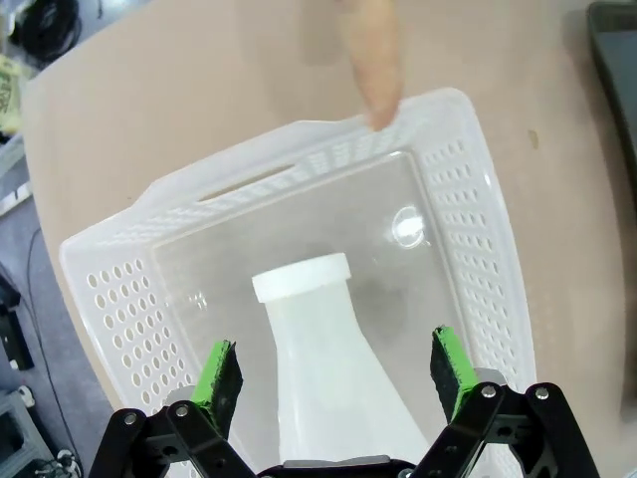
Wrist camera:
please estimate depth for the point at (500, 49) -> 19.9 cm.
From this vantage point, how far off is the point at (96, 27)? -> 101.2 cm.
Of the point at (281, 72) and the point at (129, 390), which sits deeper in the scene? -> The point at (281, 72).
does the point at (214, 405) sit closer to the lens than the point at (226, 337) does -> Yes.
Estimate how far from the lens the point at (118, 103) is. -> 21.5 cm.
